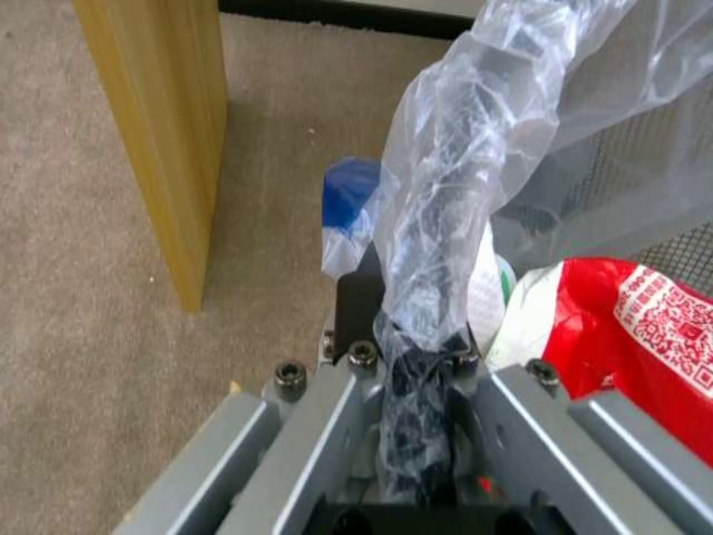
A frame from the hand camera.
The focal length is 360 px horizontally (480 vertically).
the point at (178, 198) distance to camera: 460 millimetres
foreground pick, the point at (216, 174) vs the point at (270, 52): The point at (216, 174)
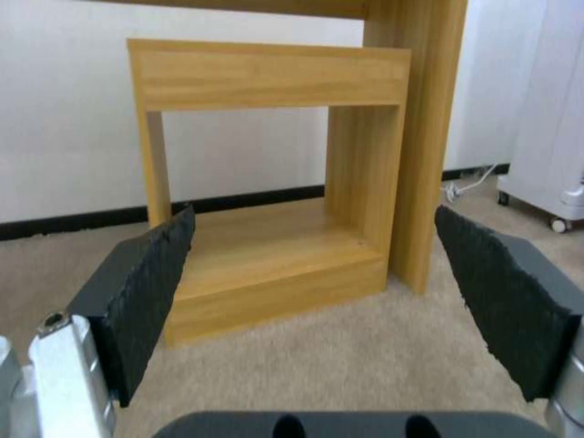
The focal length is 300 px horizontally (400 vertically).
the point at (481, 185) distance to camera: 1657 millimetres
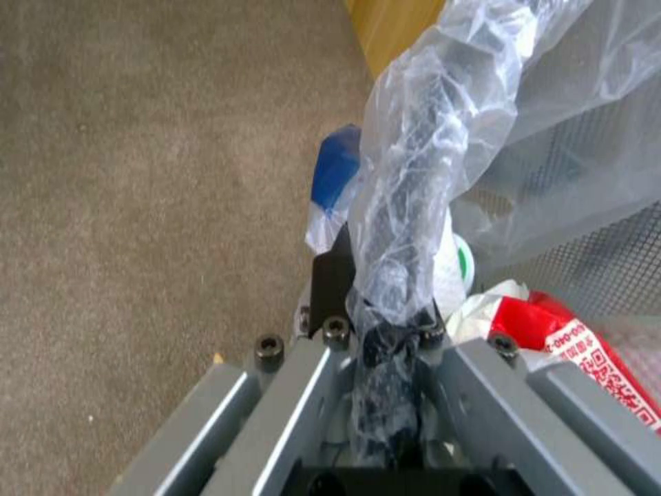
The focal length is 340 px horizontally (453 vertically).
the point at (30, 181) distance to camera: 438 millimetres
